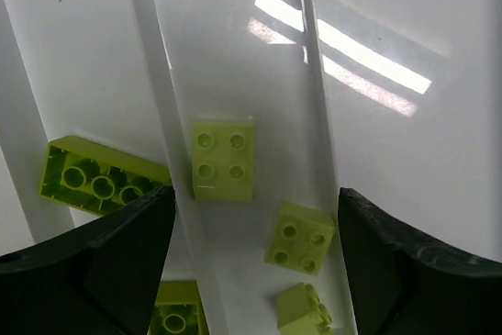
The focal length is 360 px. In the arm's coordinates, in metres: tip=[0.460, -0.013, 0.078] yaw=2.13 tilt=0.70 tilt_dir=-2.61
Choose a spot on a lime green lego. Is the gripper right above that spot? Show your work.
Lime green lego: pixel (94, 178)
Spot straight below the gripper: (256, 173)
Offset right in the image: about -0.086 m
Offset up in the image: about -0.002 m
Image right, in the arm's axes = (cos(yaw), sin(yaw)) = (cos(2.13), sin(2.13)) = (-0.531, 0.848)
Image up, in the arm's axes = (-sin(yaw), cos(yaw)) = (-0.848, -0.531)
Move = offset right * image right + offset up * image up = -0.086 * (-0.531, 0.848) + (-0.002) * (-0.848, -0.531) = (0.047, -0.072) m
New position = tip + move = (0.460, -0.013) + (0.047, -0.072) = (0.507, -0.085) m
Distance to move = sqrt(0.047^2 + (-0.072)^2) = 0.086 m
Lined up (within 0.02 m)? 0.086 >= 0.02, so no
